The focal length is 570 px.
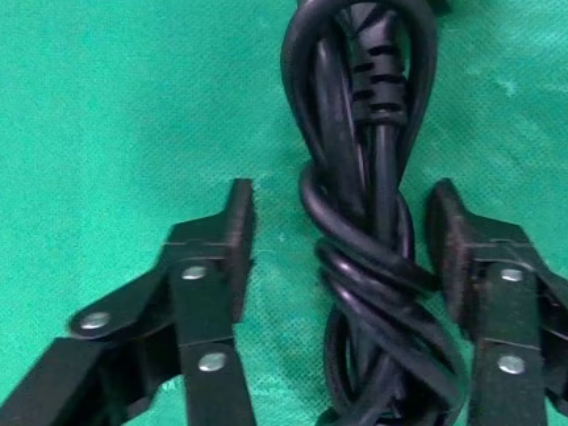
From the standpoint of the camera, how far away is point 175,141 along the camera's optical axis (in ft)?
0.553

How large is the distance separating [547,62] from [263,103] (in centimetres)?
8.0

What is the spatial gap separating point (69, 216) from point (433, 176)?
0.110 metres

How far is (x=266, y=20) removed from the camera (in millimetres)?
160

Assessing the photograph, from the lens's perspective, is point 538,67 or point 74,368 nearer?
point 74,368

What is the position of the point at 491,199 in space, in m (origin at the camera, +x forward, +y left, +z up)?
(0.160, -0.059, 0.004)

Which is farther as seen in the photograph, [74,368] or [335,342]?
[335,342]

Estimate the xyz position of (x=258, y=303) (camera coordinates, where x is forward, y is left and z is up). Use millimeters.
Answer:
(173, 8, -27)

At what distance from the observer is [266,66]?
162mm

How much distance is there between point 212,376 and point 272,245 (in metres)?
0.077

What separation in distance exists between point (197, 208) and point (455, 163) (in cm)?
7.6

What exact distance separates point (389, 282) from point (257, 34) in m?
0.078

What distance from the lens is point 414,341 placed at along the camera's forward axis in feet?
0.456

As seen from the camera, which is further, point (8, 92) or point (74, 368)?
point (8, 92)

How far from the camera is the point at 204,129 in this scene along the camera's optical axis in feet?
0.547

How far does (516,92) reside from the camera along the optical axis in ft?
0.510

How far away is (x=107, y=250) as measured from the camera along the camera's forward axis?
17.7 centimetres

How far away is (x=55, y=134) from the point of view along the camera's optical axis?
0.173 metres

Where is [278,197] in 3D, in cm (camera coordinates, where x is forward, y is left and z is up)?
(16.7, 0.2, 0.4)

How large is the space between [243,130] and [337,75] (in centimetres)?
3.9

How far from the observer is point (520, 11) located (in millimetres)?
153
